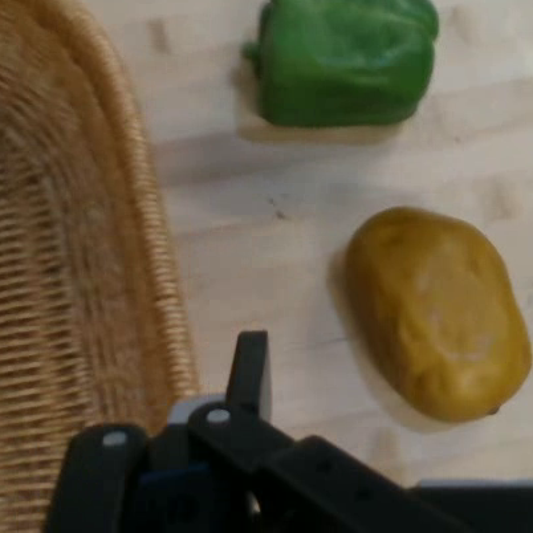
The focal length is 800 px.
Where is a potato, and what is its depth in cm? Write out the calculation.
Pixel: (436, 312)
Endpoints: (397, 207), (478, 417)
Span in the image = sqrt((478 - 397)**2 + (417 - 207)**2) = 225 px
Physical span ~ 9.3 cm
Distance from the camera = focal length * physical span / span in the image = 800 * 9.3 / 225 = 33.1 cm
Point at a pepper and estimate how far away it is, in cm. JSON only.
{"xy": [344, 44], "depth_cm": 34.6}
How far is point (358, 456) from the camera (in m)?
0.349
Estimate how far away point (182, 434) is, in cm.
12.9
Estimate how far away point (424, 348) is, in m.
0.317
